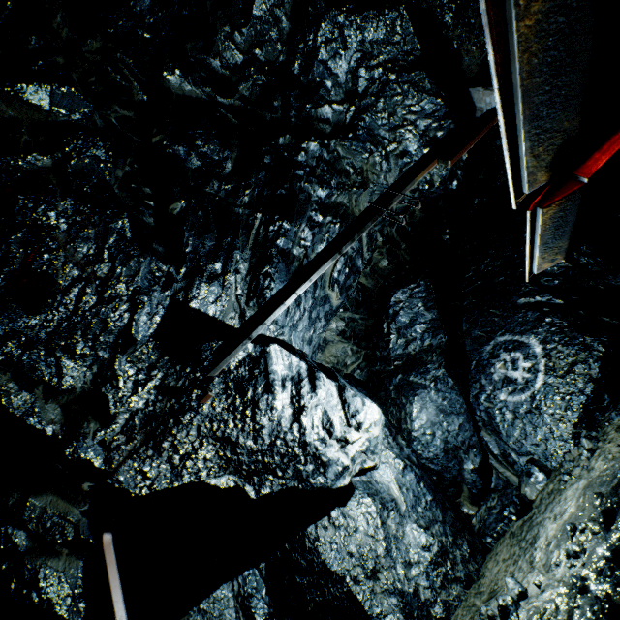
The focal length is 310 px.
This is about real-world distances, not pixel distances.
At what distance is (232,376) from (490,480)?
27.4ft

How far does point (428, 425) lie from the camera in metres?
8.77

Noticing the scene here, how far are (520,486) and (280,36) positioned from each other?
1040cm

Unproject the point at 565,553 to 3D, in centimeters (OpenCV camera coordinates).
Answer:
(359, 343, 436)

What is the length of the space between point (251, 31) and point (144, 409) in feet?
16.6

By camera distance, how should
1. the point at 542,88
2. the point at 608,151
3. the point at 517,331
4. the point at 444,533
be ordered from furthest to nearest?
the point at 517,331 > the point at 444,533 > the point at 608,151 > the point at 542,88

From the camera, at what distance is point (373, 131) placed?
5676 millimetres

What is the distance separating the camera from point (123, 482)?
2670mm

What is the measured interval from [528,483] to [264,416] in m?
6.93

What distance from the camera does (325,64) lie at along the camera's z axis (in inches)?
189

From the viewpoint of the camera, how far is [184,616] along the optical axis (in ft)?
16.6

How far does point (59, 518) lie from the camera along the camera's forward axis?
7.27 ft

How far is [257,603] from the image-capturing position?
5660 millimetres

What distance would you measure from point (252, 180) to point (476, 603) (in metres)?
8.38

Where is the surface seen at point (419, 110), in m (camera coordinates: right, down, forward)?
(1.86, -3.37, 5.25)

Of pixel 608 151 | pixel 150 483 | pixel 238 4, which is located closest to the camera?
pixel 608 151

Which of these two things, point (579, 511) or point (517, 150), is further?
point (579, 511)

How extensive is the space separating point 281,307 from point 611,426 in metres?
6.96

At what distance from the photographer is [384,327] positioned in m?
10.5

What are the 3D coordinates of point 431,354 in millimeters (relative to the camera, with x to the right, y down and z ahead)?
(3769, 1366, 9609)

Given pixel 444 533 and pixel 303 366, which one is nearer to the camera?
pixel 303 366

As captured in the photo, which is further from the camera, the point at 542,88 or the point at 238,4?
the point at 238,4

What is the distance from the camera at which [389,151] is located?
603 cm
